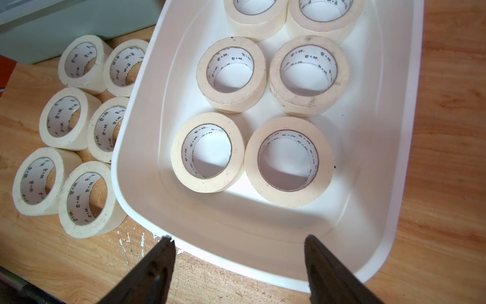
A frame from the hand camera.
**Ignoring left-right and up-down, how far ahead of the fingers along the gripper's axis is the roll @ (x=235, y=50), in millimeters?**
224 millimeters

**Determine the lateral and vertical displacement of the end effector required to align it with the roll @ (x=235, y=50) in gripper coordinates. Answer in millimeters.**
7 millimeters to the left and 98 millimeters up

